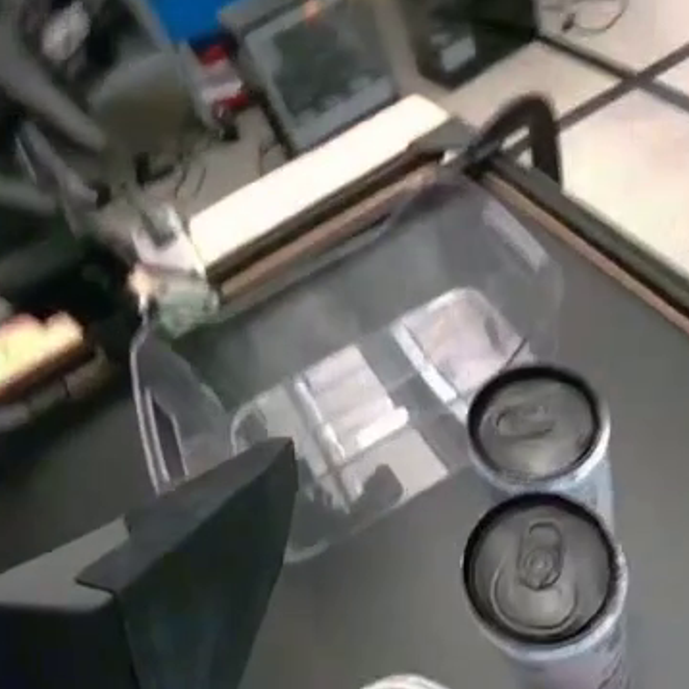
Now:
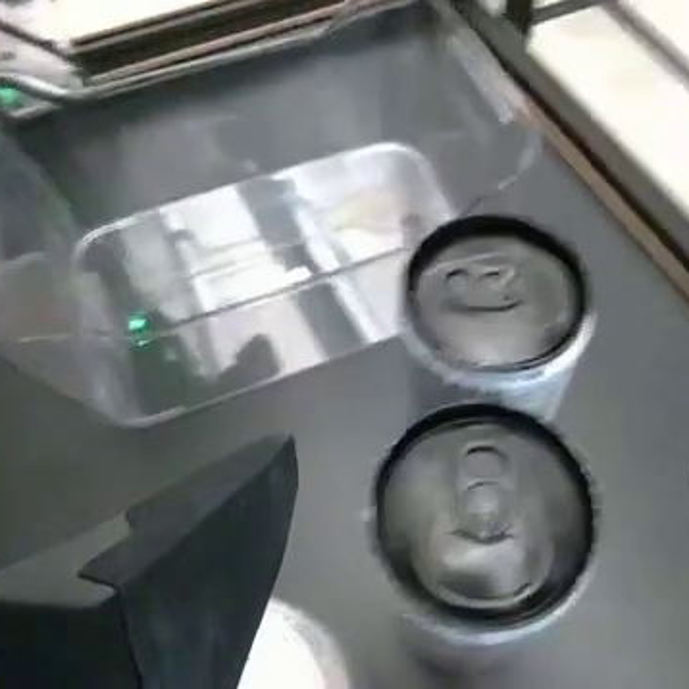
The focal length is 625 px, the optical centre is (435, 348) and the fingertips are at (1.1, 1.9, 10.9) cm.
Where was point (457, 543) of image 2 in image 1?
[523, 592]
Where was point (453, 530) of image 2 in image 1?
[519, 583]
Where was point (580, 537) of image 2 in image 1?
[606, 575]
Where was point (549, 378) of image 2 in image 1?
[583, 478]
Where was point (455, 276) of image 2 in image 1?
[504, 416]
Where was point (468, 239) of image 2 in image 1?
[510, 386]
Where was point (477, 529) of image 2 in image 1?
[533, 581]
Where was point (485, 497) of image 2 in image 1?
[538, 558]
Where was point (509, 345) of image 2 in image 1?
[552, 458]
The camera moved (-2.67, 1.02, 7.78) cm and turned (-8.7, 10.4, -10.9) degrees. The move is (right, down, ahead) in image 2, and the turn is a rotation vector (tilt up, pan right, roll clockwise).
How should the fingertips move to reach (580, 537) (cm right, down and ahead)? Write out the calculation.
Same point in image 1: (606, 575)
Lens distortion: small
Corrected for the turn = (606, 575) rotated by (8.7, -10.4, 10.9) degrees = (451, 484)
Parallax in x = 451 - 580 = -129 px
Pixels from centre = 451 - 435 = 16 px
Depth = (focal length · move right - pixels from centre · move ahead) / parallax = (625 · (-2.67) - 16 · 7.78) / (-129) = (-1668.75 - 124.48) / (-129) = -1793.23 / (-129) = 13.9 cm
Right of the camera = (x - centre x) · depth / focal length = (580 - 435) · 13.9 / 625 = 3.2 cm
Down from the camera = (y - centre y) · depth / focal length = (537 - 348) · 13.9 / 625 = 4.2 cm
Offset = (right, down, depth) - fingertips = (3.2, 4.2, 13.9) - (1.1, 1.9, 10.9) = (2.1, 2.3, 3.0) cm
If I closed now, would that point be between the fingertips? no
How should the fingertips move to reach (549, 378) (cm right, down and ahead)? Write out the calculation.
Same point in image 1: (583, 478)
Lens distortion: small
Corrected for the turn = (583, 478) rotated by (8.7, -10.4, 10.9) degrees = (448, 394)
Parallax in x = 448 - 549 = -101 px
Pixels from centre = 448 - 435 = 13 px
Depth = (focal length · move right - pixels from centre · move ahead) / parallax = (625 · (-2.67) - 13 · 7.78) / (-101) = (-1668.75 - 101.14) / (-101) = -1769.89 / (-101) = 17.5 cm
Right of the camera = (x - centre x) · depth / focal length = (549 - 435) · 17.5 / 625 = 3.2 cm
Down from the camera = (y - centre y) · depth / focal length = (378 - 348) · 17.5 / 625 = 0.8 cm
Offset = (right, down, depth) - fingertips = (3.2, 0.8, 17.5) - (1.1, 1.9, 10.9) = (2.1, -1.1, 6.6) cm
If I closed now, would that point be between the fingertips? no
